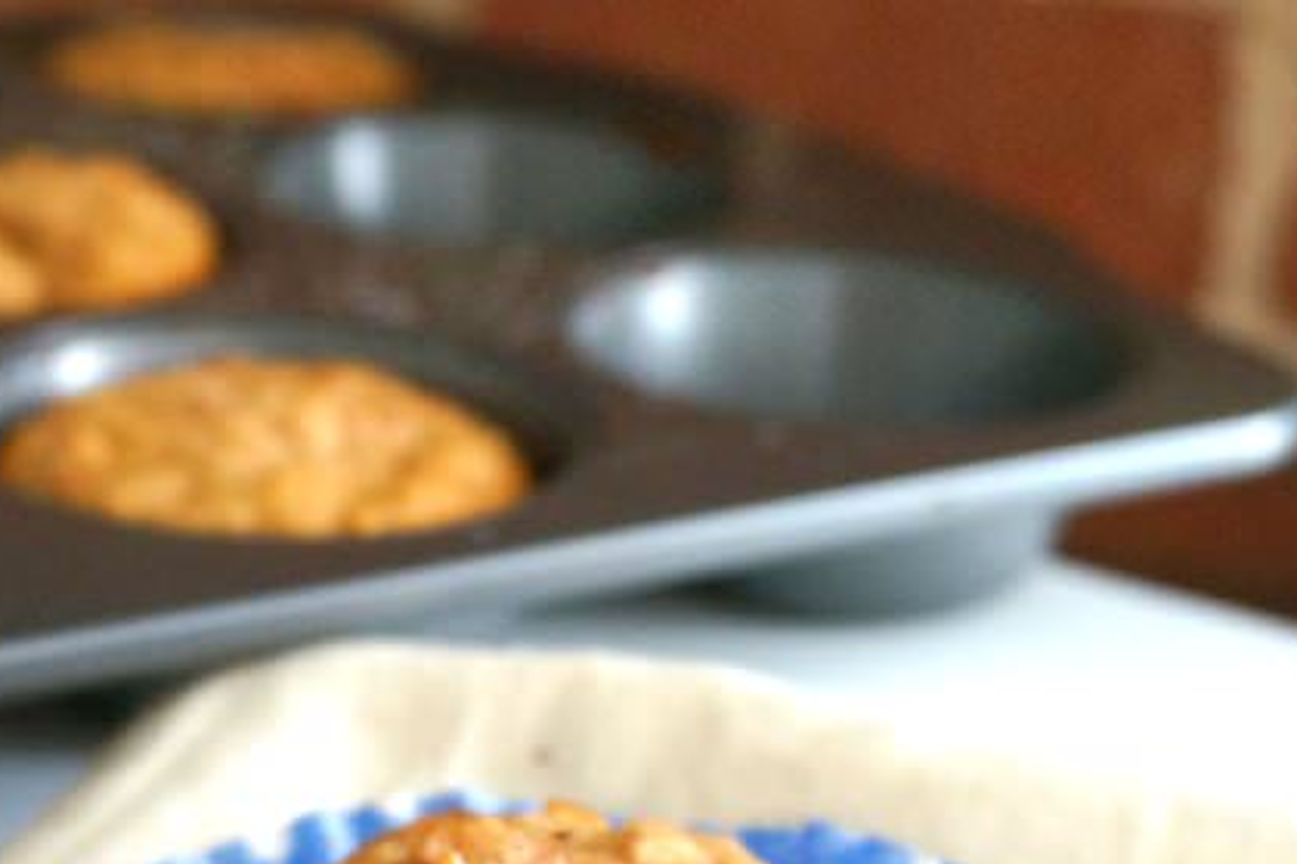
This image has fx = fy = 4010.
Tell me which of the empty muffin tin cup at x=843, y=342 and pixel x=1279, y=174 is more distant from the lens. pixel x=1279, y=174
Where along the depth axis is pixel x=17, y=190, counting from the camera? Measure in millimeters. approx. 527 millimeters
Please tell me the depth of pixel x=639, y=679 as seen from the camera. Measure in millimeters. approx. 399 millimeters
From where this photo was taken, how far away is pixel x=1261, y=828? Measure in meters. approx. 0.371 meters
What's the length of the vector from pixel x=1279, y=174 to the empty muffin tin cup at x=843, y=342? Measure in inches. approx. 4.9 inches
